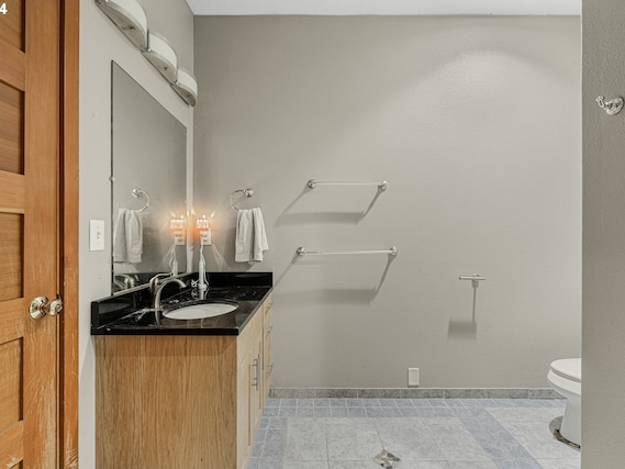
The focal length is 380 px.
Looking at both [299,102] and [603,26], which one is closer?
[603,26]

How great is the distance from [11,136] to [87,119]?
1.23 feet

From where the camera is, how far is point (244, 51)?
2.69 m

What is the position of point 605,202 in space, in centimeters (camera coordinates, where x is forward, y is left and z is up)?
(111, -86, 9)

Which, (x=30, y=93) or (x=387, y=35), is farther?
(x=387, y=35)

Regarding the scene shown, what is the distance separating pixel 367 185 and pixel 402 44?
3.43ft

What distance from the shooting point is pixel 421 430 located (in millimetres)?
2255

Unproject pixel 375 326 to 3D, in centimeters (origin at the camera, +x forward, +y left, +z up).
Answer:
(271, -45, -66)

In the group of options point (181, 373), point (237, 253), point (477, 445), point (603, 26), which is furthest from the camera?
point (237, 253)

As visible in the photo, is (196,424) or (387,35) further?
(387,35)

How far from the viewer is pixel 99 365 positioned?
1455 millimetres

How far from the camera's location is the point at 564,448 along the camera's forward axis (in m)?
2.07

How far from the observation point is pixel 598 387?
44.3 inches

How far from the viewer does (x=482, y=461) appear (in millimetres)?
1940

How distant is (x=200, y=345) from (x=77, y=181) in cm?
75

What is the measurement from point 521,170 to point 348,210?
4.19 ft

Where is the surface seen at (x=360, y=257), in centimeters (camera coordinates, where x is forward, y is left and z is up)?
(271, -35, -17)

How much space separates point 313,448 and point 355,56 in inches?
100

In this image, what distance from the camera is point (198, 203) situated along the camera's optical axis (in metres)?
2.70

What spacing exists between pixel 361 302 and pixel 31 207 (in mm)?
2072

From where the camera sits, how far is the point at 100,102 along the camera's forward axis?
1.51 metres

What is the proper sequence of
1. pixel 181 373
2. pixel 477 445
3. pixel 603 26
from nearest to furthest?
pixel 603 26 < pixel 181 373 < pixel 477 445

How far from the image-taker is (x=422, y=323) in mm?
2717
